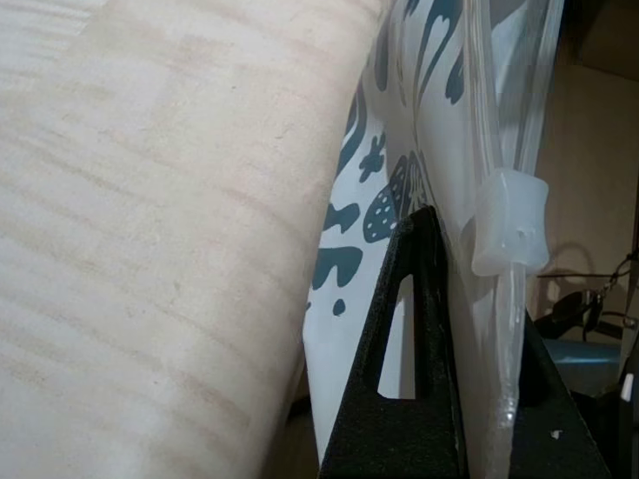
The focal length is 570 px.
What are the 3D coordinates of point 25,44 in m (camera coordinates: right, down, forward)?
(-0.123, -0.082, 0.255)

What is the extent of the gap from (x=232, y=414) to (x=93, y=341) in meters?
0.049

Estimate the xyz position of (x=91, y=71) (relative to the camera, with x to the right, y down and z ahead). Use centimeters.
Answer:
(-9.4, -7.0, 25.0)

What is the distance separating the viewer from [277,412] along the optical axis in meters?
0.201

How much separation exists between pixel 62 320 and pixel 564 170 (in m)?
1.221

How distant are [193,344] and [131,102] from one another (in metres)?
0.110

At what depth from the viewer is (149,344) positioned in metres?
0.188

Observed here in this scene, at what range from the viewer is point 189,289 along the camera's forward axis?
0.200 meters

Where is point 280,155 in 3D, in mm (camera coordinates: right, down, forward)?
(-15, -34, 235)

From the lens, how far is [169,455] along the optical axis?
17.4cm

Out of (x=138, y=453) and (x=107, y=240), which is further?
(x=107, y=240)

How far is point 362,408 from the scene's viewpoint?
76mm

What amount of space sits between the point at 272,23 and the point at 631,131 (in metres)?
1.297

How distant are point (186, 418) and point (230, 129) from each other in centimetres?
11.6

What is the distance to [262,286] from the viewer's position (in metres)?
0.207

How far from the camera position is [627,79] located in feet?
4.519

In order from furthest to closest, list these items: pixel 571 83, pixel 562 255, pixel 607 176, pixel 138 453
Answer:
pixel 571 83 > pixel 607 176 > pixel 562 255 > pixel 138 453

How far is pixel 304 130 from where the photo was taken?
0.244m

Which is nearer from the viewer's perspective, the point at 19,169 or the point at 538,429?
the point at 538,429

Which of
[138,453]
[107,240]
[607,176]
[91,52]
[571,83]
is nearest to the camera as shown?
[138,453]

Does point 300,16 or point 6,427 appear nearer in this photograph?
point 6,427

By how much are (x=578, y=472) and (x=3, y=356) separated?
17.4cm

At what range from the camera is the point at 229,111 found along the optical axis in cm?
24.3
